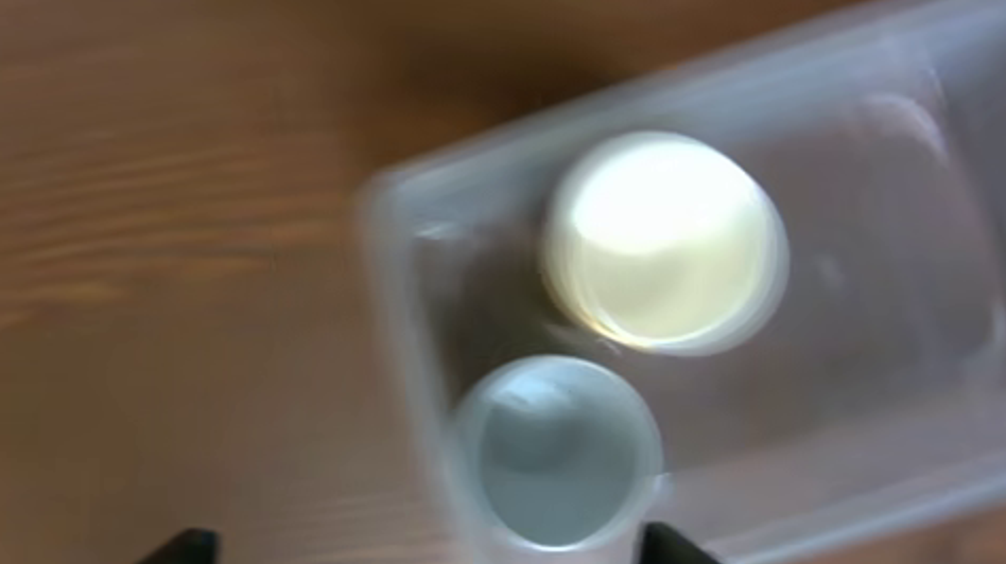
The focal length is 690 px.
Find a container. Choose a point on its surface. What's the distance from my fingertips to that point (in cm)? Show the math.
Where the fingertips would meet: at (403, 560), depth ≈ 9.5 cm
Container: at (883, 418), depth ≈ 35.2 cm
Forward = object depth - fingertip depth = 35.2 - 9.5 = 25.7 cm
Right of the fingertips ≈ 24.5 cm
Down from the fingertips ≈ 1.9 cm
Distance = √(forward² + right² + down²) = √(25.7² + 24.5² + 1.9²) = 35.6 cm
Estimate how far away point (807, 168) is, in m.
0.359
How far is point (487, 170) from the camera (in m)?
0.370
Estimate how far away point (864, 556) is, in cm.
35.1
